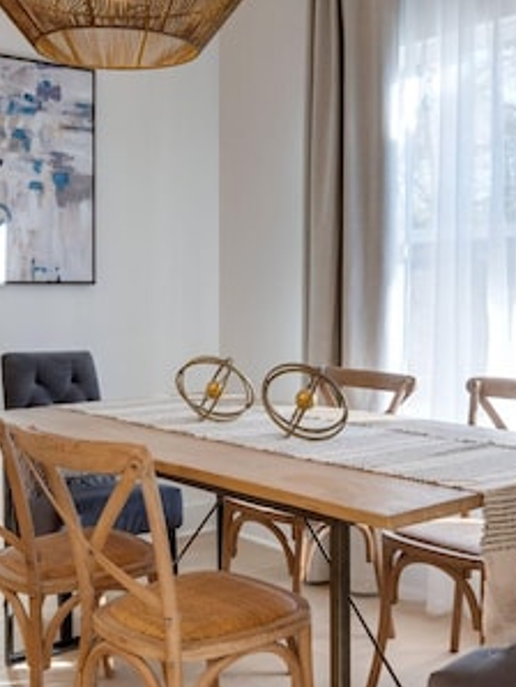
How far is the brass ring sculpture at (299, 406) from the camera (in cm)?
238.5
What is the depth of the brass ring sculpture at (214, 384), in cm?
269.8
